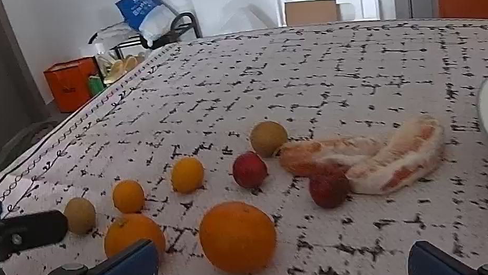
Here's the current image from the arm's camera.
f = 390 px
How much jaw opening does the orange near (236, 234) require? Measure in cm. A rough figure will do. 4
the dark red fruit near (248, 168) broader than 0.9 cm Yes
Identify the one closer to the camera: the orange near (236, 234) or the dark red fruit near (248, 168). orange
